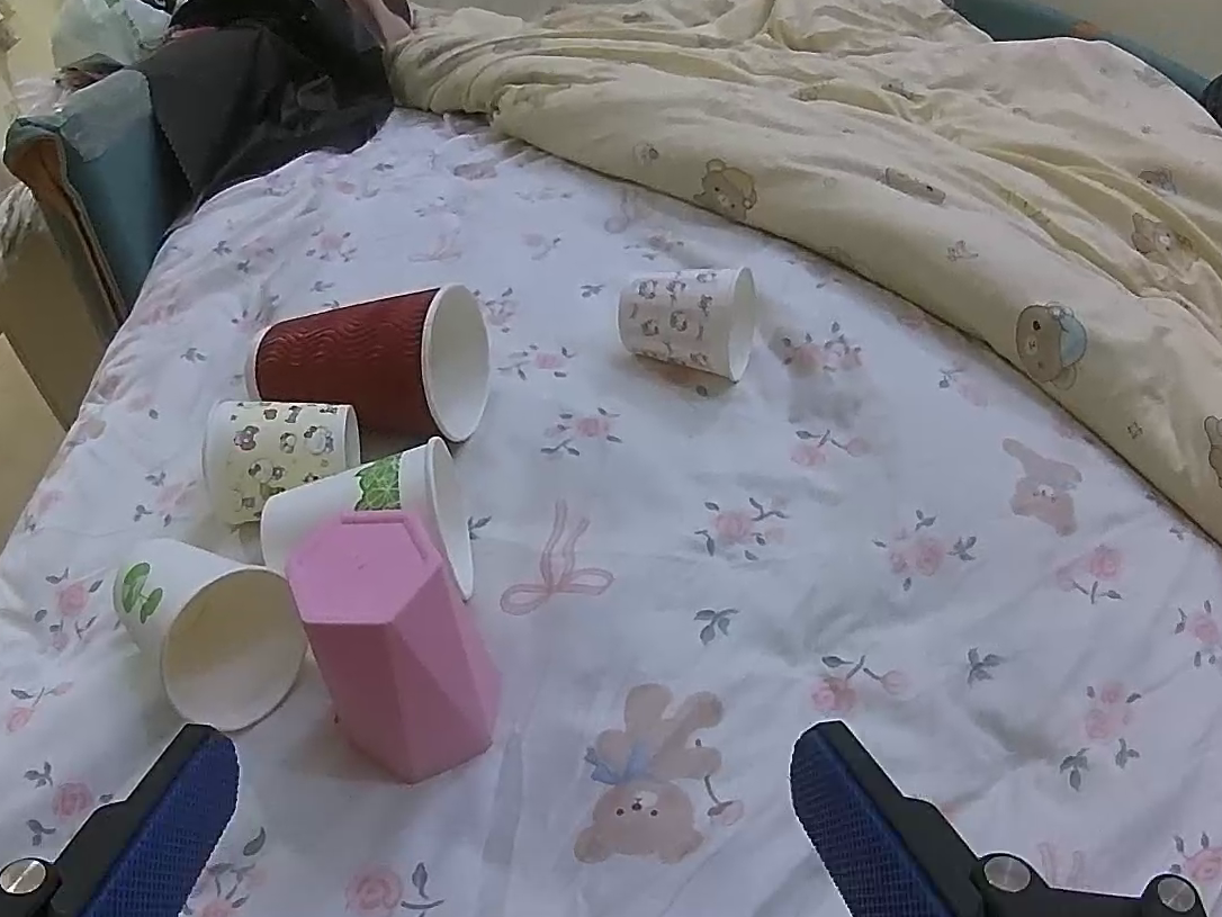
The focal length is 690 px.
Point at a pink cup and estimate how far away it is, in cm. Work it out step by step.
Position in the image: (406, 667)
Endpoints: (322, 674), (466, 609)
Apparent span = √((466 − 322)² + (674 − 609)²) = 158 px
Physical span ≈ 5.3 cm
Depth = focal length × physical span / apparent span = 690 × 5.3 / 158 = 23.1 cm
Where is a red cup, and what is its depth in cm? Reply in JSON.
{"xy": [406, 357], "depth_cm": 33.6}
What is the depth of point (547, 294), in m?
0.490
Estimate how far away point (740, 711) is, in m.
0.261
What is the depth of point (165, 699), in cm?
28.7
